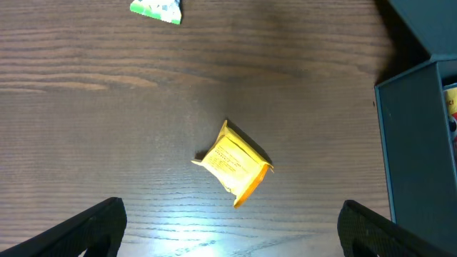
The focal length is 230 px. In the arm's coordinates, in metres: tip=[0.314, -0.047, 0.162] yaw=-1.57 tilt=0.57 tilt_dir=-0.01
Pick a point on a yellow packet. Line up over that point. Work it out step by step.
Yellow packet: at (233, 163)
Going straight down, the gripper lands at: (227, 177)
Error right in the image ≈ 0.006 m
Error up in the image ≈ 0.014 m
Image right, in the arm's axes = (cos(yaw), sin(yaw)) = (cos(-1.57), sin(-1.57)) = (0.001, -1.000)
Image up, in the arm's axes = (-sin(yaw), cos(yaw)) = (1.000, 0.001)
Move = error right × image right + error up × image up = 0.006 × (0.001, -1.000) + 0.014 × (1.000, 0.001) = (0.014, -0.006) m
Target = tip + move = (0.314, -0.047) + (0.014, -0.006) = (0.328, -0.053) m
Distance to move = √(0.014² + (-0.006)²) = 0.015 m
Lined up before the move (within 0.02 m)? 0.015 < 0.02, so yes
